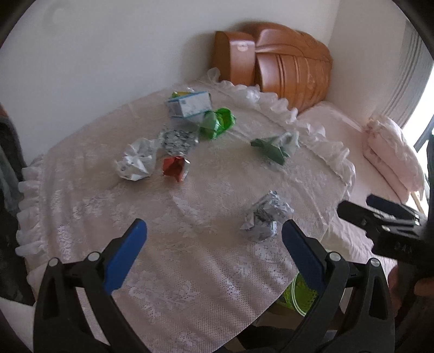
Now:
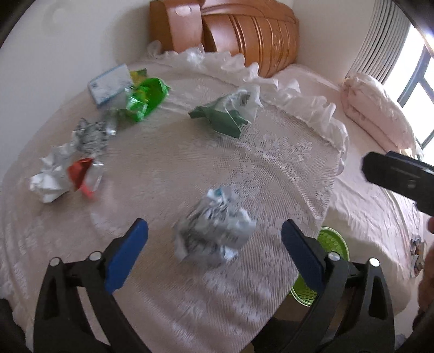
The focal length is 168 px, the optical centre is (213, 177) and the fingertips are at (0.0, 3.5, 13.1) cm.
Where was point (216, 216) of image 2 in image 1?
[275, 203]
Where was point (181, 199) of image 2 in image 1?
[242, 198]
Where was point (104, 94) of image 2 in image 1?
[189, 111]
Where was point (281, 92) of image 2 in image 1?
[312, 136]
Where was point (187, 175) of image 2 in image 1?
[247, 183]
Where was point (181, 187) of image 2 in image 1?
[243, 190]
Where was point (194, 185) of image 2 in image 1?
[251, 191]
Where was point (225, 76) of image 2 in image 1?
[272, 116]
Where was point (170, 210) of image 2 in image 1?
[235, 203]
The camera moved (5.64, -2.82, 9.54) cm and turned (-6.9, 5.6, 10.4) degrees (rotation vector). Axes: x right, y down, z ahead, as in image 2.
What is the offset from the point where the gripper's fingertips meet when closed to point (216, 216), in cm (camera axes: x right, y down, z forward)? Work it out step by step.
Same point in image 1: (275, 203)
Lens distortion: too large to triangulate
Estimated depth ≈ 10.6 cm
Right of the camera = (x - centre x) × depth / focal length = (216 - 213) × 10.6 / 168 = 0.2 cm
Down from the camera = (y - centre y) × depth / focal length = (216 - 177) × 10.6 / 168 = 2.5 cm
Offset = (right, down, depth) - fingertips = (0.2, 2.5, 10.6) - (0.0, 3.5, 13.1) = (0.2, -1.0, -2.5) cm
Between the fingers? maybe
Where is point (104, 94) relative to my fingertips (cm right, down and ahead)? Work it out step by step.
Same point in image 1: (189, 111)
Lens distortion: too large to triangulate
Estimated depth ≈ 17.8 cm
Right of the camera ≈ -15.5 cm
Down from the camera ≈ -11.6 cm
Offset = (right, down, depth) - fingertips = (-15.5, -11.6, 17.8) - (0.0, 3.5, 13.1) = (-15.5, -15.1, 4.7) cm
Between the fingers? no
